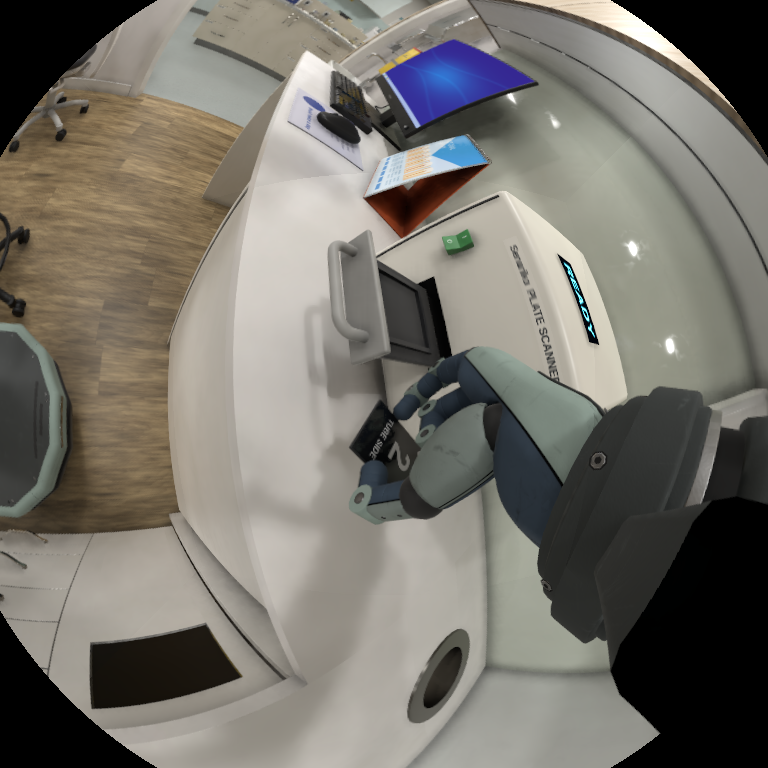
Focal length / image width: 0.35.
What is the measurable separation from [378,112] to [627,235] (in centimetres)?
87.9

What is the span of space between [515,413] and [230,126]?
7.793 feet

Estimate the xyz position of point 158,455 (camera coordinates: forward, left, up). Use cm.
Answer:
(69.2, 79.8, -25.3)

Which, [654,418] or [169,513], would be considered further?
[169,513]

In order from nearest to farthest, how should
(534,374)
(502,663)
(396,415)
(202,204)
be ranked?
1. (534,374)
2. (396,415)
3. (502,663)
4. (202,204)

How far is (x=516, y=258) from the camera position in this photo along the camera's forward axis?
0.202 meters

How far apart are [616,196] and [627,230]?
0.086 metres

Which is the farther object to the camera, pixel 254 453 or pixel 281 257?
pixel 281 257

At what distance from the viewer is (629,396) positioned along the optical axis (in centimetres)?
31.7

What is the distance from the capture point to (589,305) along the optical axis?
0.781ft

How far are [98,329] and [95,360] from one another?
117mm

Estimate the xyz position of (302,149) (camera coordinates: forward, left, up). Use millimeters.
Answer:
(276, 120, 345)

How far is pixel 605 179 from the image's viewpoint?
0.302 meters

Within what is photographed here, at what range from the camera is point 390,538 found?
0.258 meters

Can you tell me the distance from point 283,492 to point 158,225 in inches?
53.47

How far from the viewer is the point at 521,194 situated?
16.92 inches

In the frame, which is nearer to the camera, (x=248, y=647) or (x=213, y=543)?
(x=248, y=647)

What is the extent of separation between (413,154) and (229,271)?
44.1 cm

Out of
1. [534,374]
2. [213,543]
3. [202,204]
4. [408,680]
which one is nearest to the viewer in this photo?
[534,374]

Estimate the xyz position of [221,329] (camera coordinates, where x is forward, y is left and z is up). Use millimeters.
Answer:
(284, 200, 67)

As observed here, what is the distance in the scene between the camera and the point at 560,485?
1.86 inches

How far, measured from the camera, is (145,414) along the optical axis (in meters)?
0.684

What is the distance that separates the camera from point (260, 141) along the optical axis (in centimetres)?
74.1
